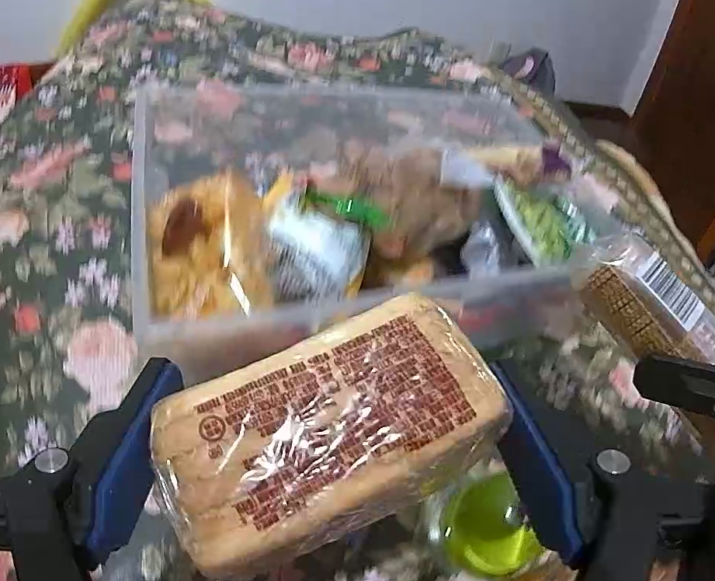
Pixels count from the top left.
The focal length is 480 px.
> which of point 445,106 and point 312,486 does the camera see from farther away
Options: point 312,486 | point 445,106
point 445,106
> Please tell me the depth of point 520,159 as seen from the camera.
Options: 23.5 cm | 38.0 cm | 9.0 cm | 14.6 cm
23.5 cm
> How far are point 279,422 and point 445,106 from each other?
Options: 19.1 cm | 27.1 cm
27.1 cm
> Point 31,44 is how far from the camera?
Options: 30.0 cm | 104.5 cm | 16.1 cm | 56.0 cm
104.5 cm
> Which is further into the scene, point 551,8 or point 394,409?
Options: point 394,409 | point 551,8
point 551,8
> What's the range from the camera to point 279,422?
Options: 29.7 cm | 8.9 cm | 13.3 cm | 19.9 cm
8.9 cm
> How much distance lies between point 312,486 and point 31,44, point to point?
Options: 156.4 cm | 335.9 cm | 72.8 cm
156.4 cm
